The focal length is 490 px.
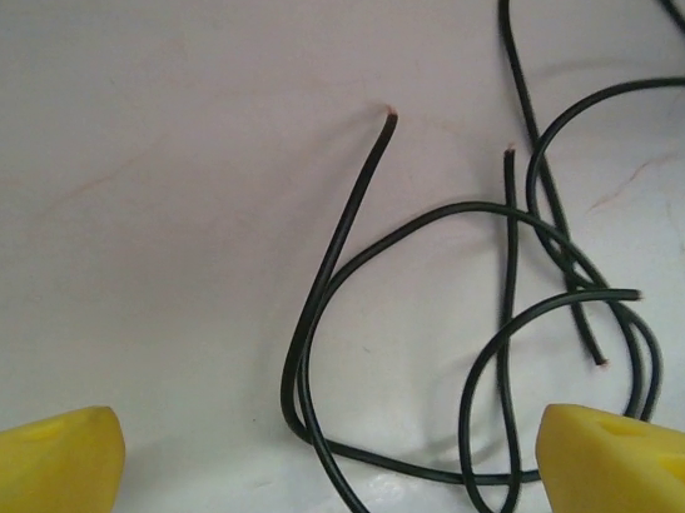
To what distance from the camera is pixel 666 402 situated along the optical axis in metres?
0.181

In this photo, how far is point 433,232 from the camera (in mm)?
153

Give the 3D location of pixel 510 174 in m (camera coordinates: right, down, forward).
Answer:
(0.054, -0.027, 0.161)

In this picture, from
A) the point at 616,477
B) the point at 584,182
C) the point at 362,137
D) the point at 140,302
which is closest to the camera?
the point at 616,477

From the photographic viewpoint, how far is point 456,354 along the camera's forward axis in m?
0.152

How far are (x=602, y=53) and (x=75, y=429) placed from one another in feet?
0.665

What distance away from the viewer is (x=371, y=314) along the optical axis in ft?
0.471

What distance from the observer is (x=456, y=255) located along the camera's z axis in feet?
0.508

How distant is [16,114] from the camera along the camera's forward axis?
0.115 metres

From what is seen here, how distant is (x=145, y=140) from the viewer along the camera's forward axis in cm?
12.5

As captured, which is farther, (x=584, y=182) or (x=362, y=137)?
(x=584, y=182)

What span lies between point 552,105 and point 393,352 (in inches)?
4.06

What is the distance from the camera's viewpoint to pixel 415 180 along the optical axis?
15.2cm

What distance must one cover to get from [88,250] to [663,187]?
0.198m

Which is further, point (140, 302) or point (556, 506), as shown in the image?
point (140, 302)

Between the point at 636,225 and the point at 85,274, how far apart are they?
0.182 meters

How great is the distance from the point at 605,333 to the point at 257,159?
132 mm

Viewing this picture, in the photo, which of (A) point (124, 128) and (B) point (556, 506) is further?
(A) point (124, 128)

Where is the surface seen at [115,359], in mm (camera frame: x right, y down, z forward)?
(-56, 26, 119)

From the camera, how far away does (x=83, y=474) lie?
0.261 ft

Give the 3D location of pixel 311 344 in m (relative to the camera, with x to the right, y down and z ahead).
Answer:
(-0.009, 0.024, 0.136)

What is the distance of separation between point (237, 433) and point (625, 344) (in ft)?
0.448

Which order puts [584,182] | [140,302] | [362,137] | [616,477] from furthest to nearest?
[584,182] > [362,137] > [140,302] > [616,477]
